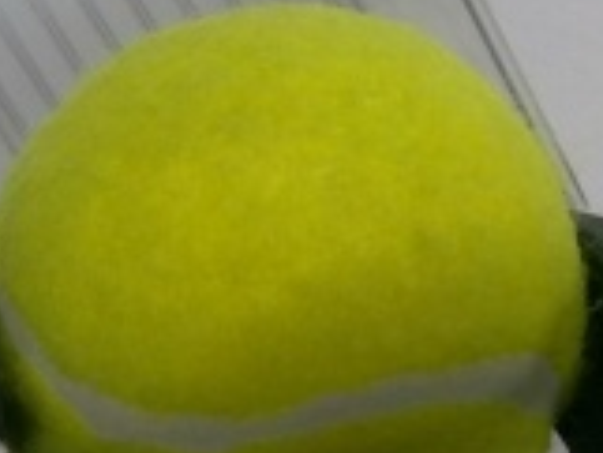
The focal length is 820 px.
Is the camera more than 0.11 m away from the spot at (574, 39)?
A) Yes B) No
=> A
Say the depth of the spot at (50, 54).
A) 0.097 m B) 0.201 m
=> B
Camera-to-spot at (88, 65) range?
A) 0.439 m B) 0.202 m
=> B
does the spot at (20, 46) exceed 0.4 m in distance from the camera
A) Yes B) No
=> B
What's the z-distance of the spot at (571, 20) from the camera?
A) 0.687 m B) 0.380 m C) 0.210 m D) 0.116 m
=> C
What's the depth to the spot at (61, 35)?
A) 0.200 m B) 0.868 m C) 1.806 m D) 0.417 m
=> A
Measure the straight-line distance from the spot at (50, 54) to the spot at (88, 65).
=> 0.009 m
